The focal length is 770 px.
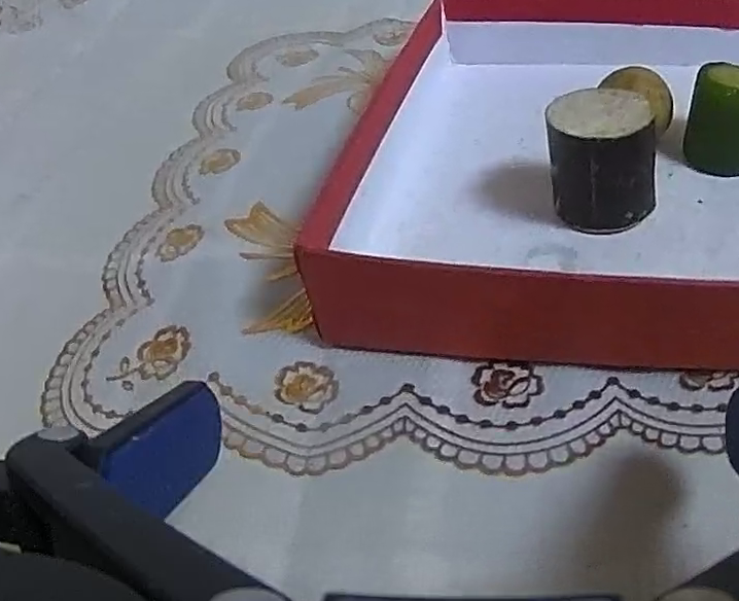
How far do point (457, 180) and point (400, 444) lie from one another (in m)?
0.11

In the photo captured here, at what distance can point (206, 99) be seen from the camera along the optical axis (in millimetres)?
348

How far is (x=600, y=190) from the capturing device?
216 mm

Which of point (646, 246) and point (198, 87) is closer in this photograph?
point (646, 246)

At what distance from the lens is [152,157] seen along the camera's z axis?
0.31 metres

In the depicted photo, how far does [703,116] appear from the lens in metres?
0.23

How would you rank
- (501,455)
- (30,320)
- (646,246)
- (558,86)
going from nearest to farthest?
(501,455) < (646,246) < (30,320) < (558,86)

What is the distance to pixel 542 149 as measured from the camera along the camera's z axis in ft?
0.88

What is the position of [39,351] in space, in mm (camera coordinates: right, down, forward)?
(-105, 18, 228)

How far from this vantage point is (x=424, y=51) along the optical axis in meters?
0.30

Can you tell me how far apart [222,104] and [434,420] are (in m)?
0.21

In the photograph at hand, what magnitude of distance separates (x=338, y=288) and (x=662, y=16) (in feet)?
0.67

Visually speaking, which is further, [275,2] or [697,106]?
[275,2]

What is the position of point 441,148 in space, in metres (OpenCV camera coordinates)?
(0.026, -0.056, 0.280)

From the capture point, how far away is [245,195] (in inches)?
10.82

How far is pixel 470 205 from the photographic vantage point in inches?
9.88

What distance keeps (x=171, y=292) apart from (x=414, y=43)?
0.448 feet

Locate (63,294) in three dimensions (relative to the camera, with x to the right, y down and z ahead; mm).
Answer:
(-105, 0, 249)

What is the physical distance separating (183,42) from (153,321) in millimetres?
241

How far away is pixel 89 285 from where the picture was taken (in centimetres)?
25.0

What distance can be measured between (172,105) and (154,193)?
0.08 meters

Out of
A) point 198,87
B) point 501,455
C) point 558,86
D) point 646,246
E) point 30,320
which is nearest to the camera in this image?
point 501,455

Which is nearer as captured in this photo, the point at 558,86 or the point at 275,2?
the point at 558,86
